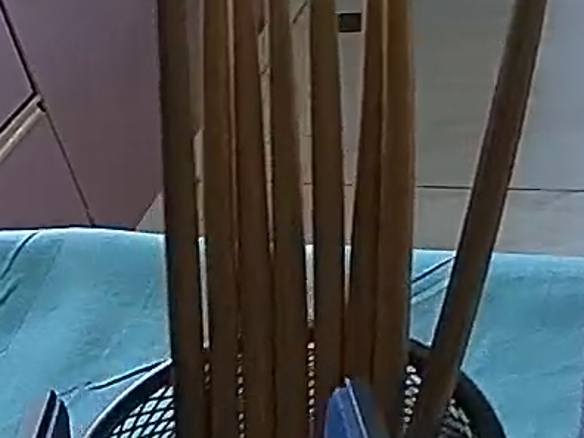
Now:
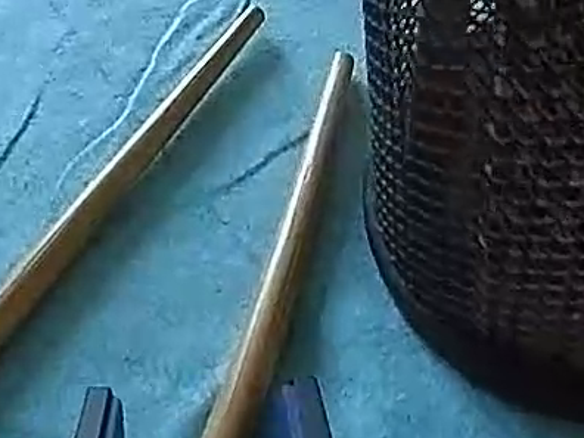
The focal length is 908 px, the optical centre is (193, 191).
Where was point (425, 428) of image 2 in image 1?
out of view
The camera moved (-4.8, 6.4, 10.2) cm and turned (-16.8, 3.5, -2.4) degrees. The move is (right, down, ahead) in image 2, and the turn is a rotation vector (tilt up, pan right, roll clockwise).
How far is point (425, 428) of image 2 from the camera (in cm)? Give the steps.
Match in image 1: out of view, so can't triangulate
Depth ≈ 12.1 cm
